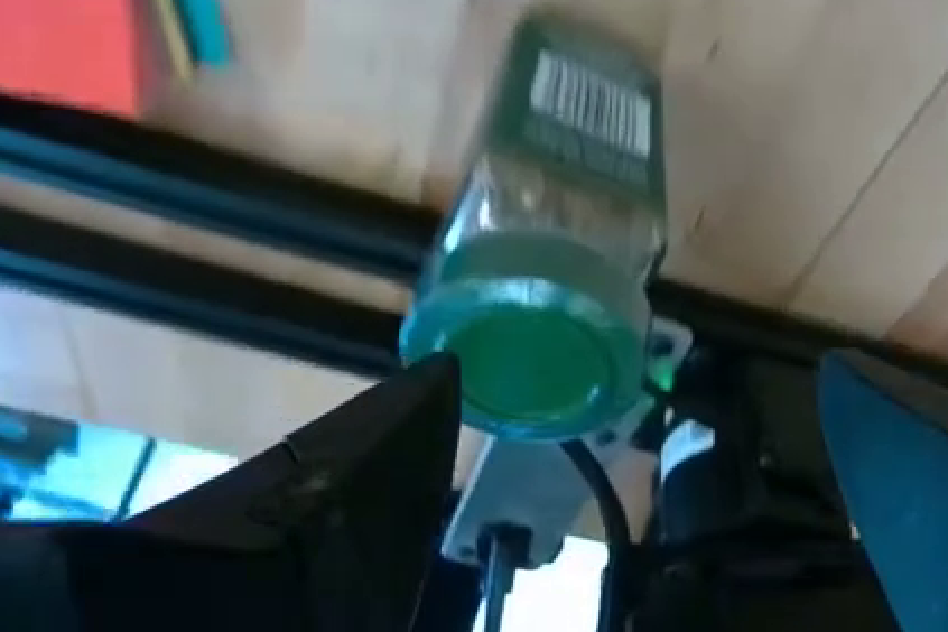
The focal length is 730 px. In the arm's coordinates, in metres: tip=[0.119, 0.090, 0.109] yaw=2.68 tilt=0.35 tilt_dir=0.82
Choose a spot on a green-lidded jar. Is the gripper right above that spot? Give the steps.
Green-lidded jar: at (532, 303)
Going straight down, the gripper lands at: (650, 191)
Offset right in the image ~ -0.019 m
Offset up in the image ~ 0.000 m
Image right, in the arm's axes = (cos(yaw), sin(yaw)) = (cos(2.68), sin(2.68)) = (-0.895, 0.445)
Image up, in the arm's axes = (-sin(yaw), cos(yaw)) = (-0.445, -0.895)
Move = offset right * image right + offset up * image up = -0.019 * (-0.895, 0.445) + 0.000 * (-0.445, -0.895) = (0.017, -0.008) m
Target = tip + move = (0.119, 0.090) + (0.017, -0.008) = (0.136, 0.082) m
Length of the move = sqrt(0.017**2 + (-0.008)**2) = 0.019 m
Lined up (within 0.02 m)? 0.019 < 0.02, so yes
